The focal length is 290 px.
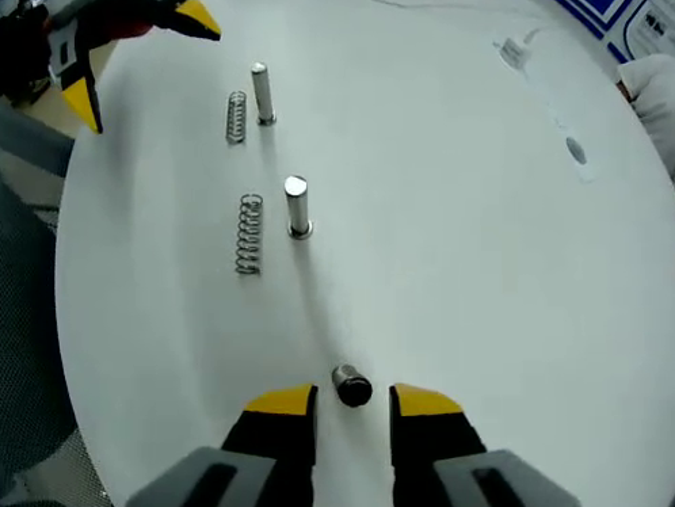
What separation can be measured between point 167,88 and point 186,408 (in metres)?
0.30

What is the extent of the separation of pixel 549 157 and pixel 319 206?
0.868 feet

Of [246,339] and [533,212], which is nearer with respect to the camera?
[246,339]

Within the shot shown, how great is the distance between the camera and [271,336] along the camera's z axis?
0.17m

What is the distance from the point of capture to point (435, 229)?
0.665 ft

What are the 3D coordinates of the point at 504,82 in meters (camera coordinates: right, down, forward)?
(0.214, -0.225, 0.276)

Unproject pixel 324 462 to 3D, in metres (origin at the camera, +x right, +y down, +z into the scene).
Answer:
(-0.011, 0.136, 0.150)

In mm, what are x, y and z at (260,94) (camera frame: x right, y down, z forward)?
(-59, -118, 184)

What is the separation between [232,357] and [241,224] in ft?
0.29

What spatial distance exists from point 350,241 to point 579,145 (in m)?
0.35

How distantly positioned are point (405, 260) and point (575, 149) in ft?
1.00

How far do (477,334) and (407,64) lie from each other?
0.28 meters

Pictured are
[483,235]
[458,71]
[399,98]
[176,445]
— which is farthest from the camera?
[458,71]

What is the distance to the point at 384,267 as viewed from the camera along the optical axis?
0.19m

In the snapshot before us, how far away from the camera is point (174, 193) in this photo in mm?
194

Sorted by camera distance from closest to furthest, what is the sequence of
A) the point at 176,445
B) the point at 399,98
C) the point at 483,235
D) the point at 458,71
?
the point at 176,445
the point at 483,235
the point at 399,98
the point at 458,71

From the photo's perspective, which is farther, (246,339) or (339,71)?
(339,71)

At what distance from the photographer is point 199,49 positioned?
250mm

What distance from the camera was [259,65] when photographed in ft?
0.54

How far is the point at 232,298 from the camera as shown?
0.579 feet

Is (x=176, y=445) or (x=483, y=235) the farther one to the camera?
(x=483, y=235)

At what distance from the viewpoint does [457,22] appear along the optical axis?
31.8 cm

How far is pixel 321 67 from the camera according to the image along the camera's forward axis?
0.25 meters
